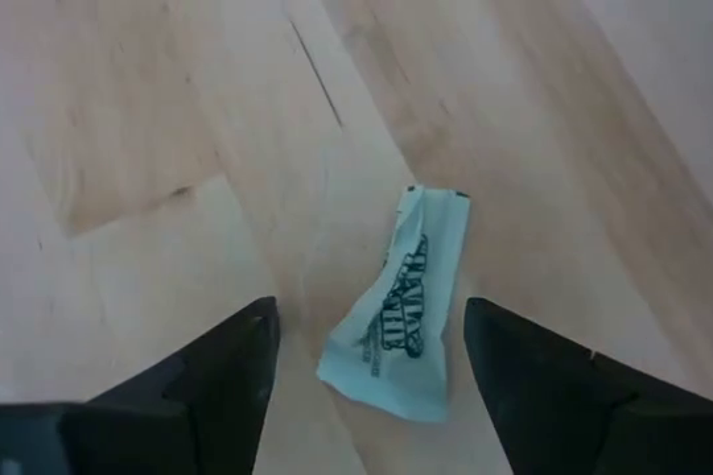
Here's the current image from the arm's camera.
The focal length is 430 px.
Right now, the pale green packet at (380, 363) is 1.2 cm from the gripper tips.
